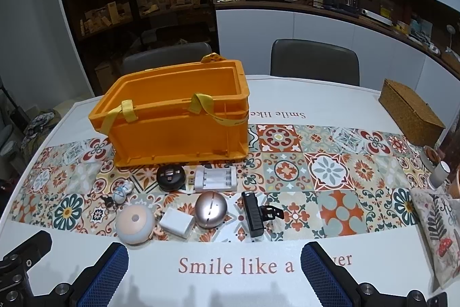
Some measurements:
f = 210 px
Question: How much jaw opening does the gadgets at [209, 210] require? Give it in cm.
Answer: That'd be about 5.1 cm.

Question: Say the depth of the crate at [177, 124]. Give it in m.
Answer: About 0.348 m.

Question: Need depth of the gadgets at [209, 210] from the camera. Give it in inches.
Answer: It's about 12.6 in away.

